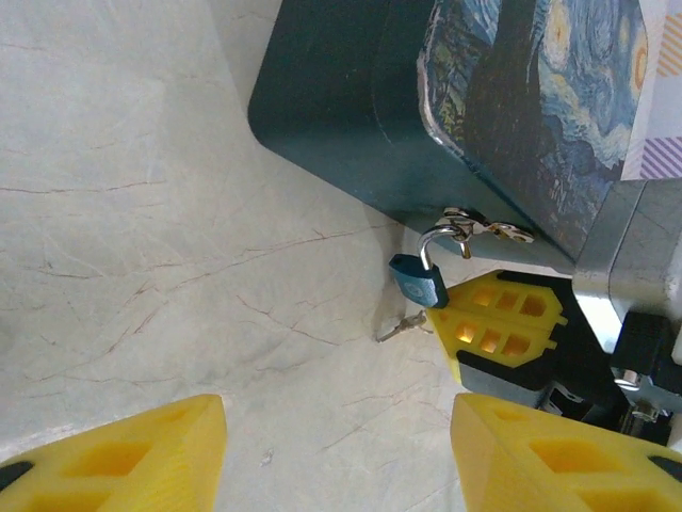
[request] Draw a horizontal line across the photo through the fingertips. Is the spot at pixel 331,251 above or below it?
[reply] above
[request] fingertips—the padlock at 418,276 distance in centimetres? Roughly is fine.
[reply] 11 centimeters
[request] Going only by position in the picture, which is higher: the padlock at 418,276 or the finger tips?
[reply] the padlock at 418,276
